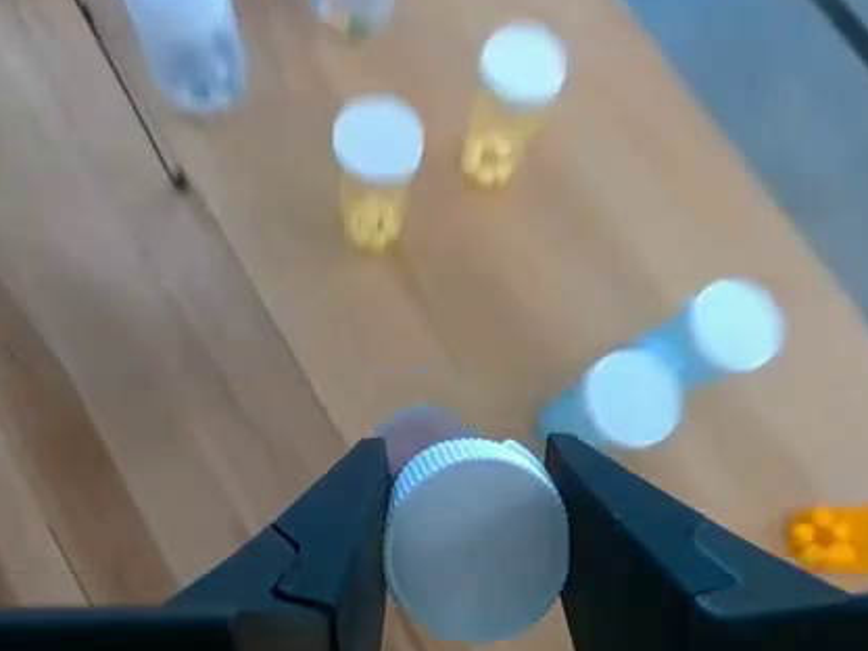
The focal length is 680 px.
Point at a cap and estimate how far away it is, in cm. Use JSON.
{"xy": [474, 522], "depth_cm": 8.9}
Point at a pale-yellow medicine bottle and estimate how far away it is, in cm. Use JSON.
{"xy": [522, 59], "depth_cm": 20.6}
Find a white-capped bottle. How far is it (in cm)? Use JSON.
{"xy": [178, 3], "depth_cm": 20.9}
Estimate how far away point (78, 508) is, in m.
0.36
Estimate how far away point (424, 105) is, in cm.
26.8
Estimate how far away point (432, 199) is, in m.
0.26
